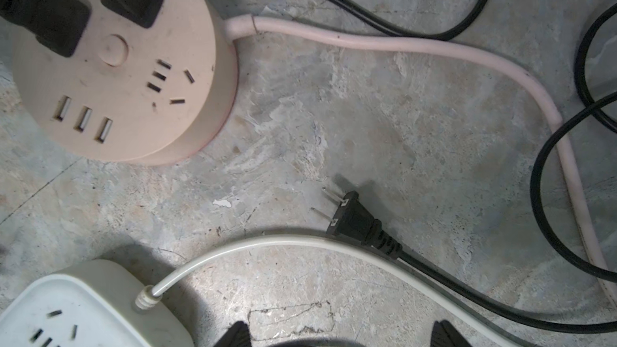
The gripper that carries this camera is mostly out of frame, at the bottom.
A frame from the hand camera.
> Should the jaws be shifted right to match up with the black plug at column 356, row 225? (Y/N)
Y
> Along the approach direction, how far is the black plug at column 356, row 225 past the fingertips in centimeters? No need to be exact.
7 centimetres
